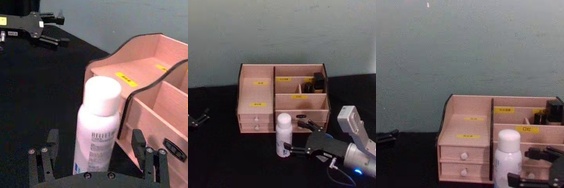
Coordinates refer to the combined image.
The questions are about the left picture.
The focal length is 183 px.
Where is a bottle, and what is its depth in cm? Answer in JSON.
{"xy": [97, 119], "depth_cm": 17.2}
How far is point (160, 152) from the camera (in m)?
0.136
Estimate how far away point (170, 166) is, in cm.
21.7
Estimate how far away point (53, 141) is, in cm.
14.6
